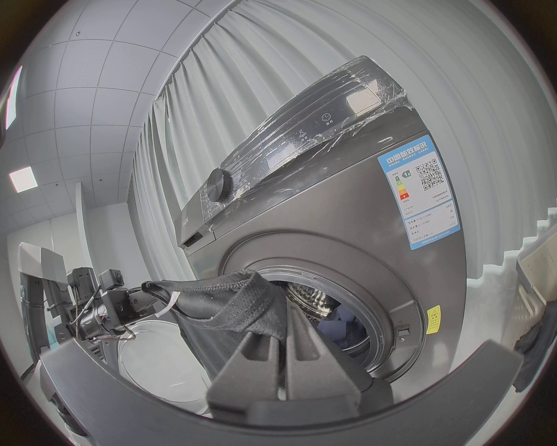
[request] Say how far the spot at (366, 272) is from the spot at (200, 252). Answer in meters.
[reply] 0.362 m.
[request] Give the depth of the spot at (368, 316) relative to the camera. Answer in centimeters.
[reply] 17.9 cm.
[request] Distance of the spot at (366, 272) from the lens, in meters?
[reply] 0.177 m.
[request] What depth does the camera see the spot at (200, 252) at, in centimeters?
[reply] 35.5 cm.
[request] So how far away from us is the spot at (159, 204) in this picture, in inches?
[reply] 54.0 in.
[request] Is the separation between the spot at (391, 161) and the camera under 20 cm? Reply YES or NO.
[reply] YES.
